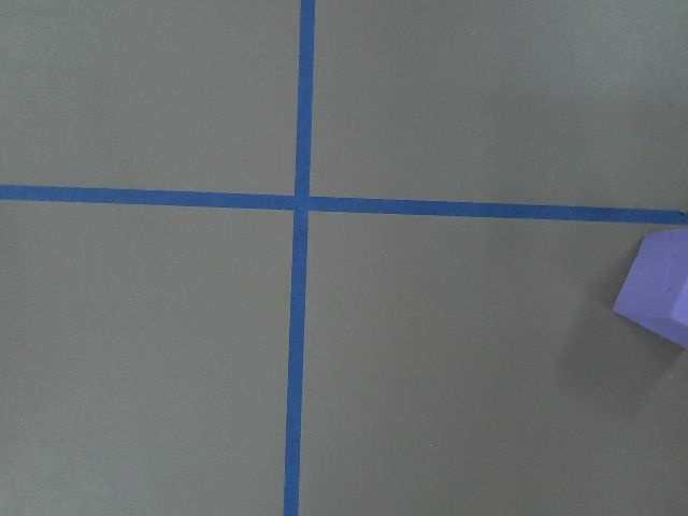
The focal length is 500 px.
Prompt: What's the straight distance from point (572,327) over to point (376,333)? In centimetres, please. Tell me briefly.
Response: ~13.6 centimetres

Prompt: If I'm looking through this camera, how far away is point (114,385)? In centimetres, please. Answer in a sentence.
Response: I'd estimate 33.4 centimetres.

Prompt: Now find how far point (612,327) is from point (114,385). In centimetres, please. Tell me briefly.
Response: Roughly 34.2 centimetres in a straight line.

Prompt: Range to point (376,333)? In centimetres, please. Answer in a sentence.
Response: I'd estimate 34.0 centimetres.

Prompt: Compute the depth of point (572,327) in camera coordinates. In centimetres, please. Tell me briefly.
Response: Somewhere near 34.5 centimetres.

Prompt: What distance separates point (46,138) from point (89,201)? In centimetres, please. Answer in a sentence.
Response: It comes to 5.1 centimetres.

